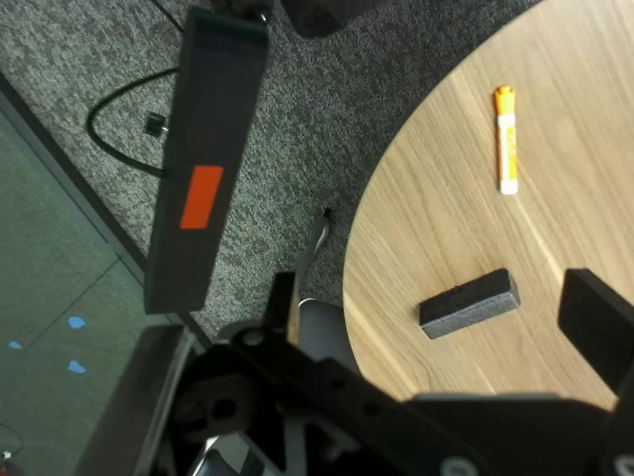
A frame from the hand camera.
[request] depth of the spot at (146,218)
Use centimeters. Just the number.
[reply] 166.8
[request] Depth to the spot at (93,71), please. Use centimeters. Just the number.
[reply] 143.5
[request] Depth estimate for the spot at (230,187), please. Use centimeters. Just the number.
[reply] 24.6
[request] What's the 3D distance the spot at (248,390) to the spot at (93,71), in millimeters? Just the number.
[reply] 1547
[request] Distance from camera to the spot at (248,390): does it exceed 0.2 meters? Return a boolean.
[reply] False
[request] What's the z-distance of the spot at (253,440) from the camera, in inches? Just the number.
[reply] 4.5
